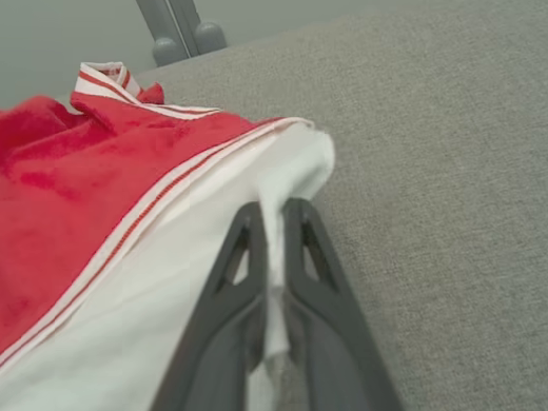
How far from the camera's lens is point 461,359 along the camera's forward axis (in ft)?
0.650

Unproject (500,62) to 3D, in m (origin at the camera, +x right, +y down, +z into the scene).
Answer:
(0.136, -0.086, 0.310)

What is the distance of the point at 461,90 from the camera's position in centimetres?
30.0

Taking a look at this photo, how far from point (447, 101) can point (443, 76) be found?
0.027 m

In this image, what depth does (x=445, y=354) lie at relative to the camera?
20.0 centimetres

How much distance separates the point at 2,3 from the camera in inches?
23.76

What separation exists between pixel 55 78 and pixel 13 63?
0.055 metres

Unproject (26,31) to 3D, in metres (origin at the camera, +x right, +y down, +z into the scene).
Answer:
(-0.312, -0.220, 0.628)

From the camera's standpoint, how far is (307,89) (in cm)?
33.1

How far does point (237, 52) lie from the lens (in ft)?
1.293

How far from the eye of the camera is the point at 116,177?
23.1 centimetres

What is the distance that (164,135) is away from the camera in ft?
0.772

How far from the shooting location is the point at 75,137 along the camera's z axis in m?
0.267

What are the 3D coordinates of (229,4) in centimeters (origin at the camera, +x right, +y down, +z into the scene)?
(-5.7, -25.4, 64.0)

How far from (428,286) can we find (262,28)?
0.524 metres
